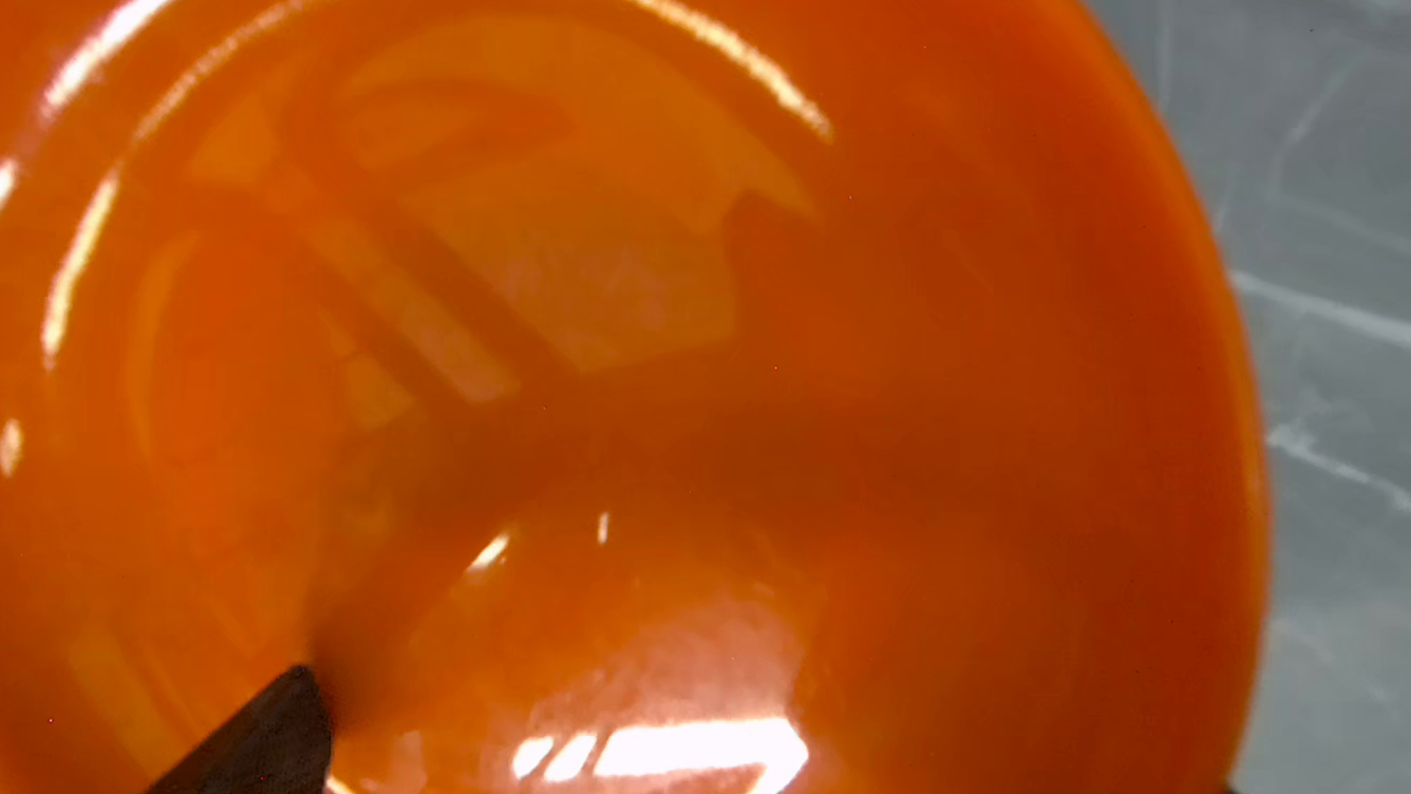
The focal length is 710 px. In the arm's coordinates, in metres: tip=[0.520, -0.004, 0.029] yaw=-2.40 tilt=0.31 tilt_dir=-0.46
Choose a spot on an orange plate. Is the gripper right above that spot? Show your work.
Orange plate: at (565, 209)
Going straight down, the gripper lands at: (695, 685)
Offset right in the image ≈ -0.018 m
Offset up in the image ≈ 0.061 m
Image right, in the arm's axes = (cos(yaw), sin(yaw)) = (cos(-2.40), sin(-2.40)) = (-0.737, -0.675)
Image up, in the arm's axes = (-sin(yaw), cos(yaw)) = (0.675, -0.737)
Move = offset right * image right + offset up * image up = -0.018 * (-0.737, -0.675) + 0.061 * (0.675, -0.737) = (0.054, -0.033) m
New position = tip + move = (0.520, -0.004) + (0.054, -0.033) = (0.574, -0.037) m
Length of the move = sqrt(0.054^2 + (-0.033)^2) = 0.063 m
Lined up (within 0.02 m)? 0.063 >= 0.02, so no
